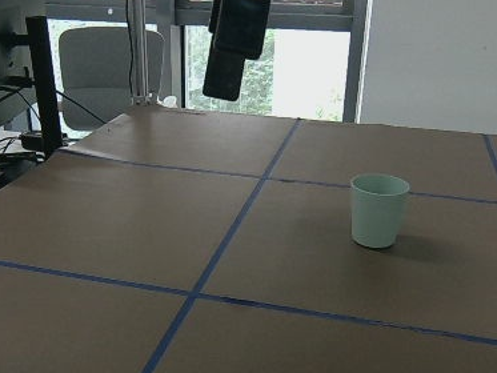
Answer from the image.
Q: Need to know how long the green cup located at (377,196) is before moving on. Use a full sentence.
A: Measured end to end, the green cup located at (377,196) is approximately 102 millimetres.
